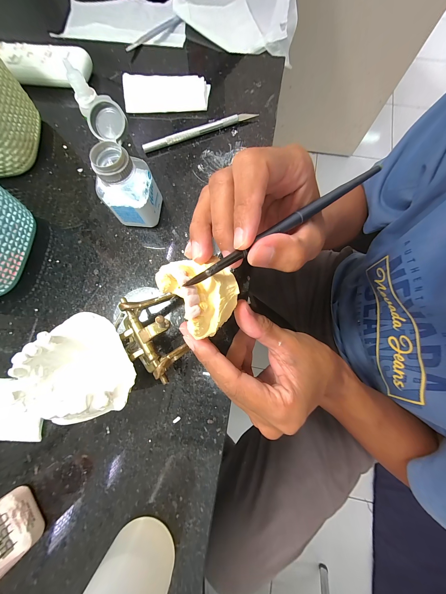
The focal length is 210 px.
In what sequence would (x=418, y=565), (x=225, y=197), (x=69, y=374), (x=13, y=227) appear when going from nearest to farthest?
(x=225, y=197), (x=69, y=374), (x=13, y=227), (x=418, y=565)

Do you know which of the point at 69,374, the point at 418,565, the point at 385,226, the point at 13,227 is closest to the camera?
the point at 69,374

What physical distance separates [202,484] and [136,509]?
2.16 inches

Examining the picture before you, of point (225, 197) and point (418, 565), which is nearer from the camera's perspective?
point (225, 197)

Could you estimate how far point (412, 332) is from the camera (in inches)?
9.33

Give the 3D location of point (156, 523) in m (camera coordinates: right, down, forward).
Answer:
(-0.050, 0.171, 0.154)

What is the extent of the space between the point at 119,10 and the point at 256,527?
2.519ft

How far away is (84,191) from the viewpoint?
0.757ft

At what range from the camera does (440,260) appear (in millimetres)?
193

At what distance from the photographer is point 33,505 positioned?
0.160m

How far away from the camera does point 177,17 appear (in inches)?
12.23

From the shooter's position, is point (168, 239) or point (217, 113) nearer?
point (168, 239)

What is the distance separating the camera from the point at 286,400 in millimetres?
133

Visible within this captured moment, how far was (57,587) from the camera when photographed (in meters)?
0.152

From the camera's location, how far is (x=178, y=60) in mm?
273

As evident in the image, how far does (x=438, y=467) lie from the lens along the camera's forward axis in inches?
7.78

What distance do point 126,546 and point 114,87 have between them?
0.469 metres

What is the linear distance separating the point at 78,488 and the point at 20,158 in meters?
0.326

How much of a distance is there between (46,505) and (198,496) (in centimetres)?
12.2

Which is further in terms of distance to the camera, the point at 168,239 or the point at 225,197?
the point at 168,239

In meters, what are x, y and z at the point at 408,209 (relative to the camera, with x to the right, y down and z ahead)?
(0.229, -0.108, 0.253)

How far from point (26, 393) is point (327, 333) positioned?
0.415 meters

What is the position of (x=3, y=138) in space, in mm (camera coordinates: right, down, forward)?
(-215, -155, 201)
